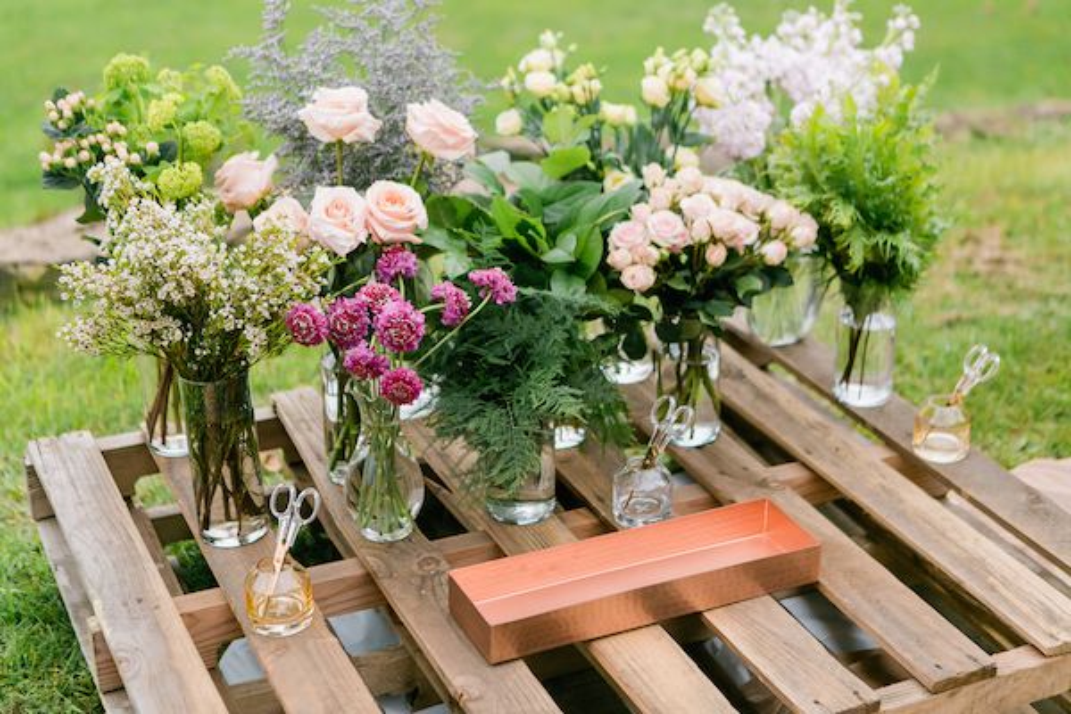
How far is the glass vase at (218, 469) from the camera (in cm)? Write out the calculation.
Opposite edges: (214, 380), (237, 547)
Physical size: about 24.5 cm
Size in pixels = sqrt((237 - 214)^2 + (547 - 380)^2) = 169 px
Focal length: about 1530 px
Distance = focal length * physical size / size in pixels = 1530 * 24.5 / 169 = 221.8 cm
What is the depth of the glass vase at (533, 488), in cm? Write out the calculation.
Opposite edges: (541, 432), (541, 522)
Physical size: about 13.8 cm
Size in pixels = 522 - 432 = 90 px
Distance = focal length * physical size / size in pixels = 1530 * 13.8 / 90 = 234.6 cm
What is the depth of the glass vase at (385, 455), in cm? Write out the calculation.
Opposite edges: (390, 402), (378, 543)
Physical size: about 21.1 cm
Size in pixels = sqrt((390 - 378)^2 + (543 - 402)^2) = 142 px
Distance = focal length * physical size / size in pixels = 1530 * 21.1 / 142 = 227.3 cm
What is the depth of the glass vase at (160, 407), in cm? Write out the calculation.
Opposite edges: (155, 356), (168, 457)
Physical size: about 17.0 cm
Size in pixels = sqrt((168 - 155)^2 + (457 - 356)^2) = 102 px
Distance = focal length * physical size / size in pixels = 1530 * 17.0 / 102 = 255.0 cm
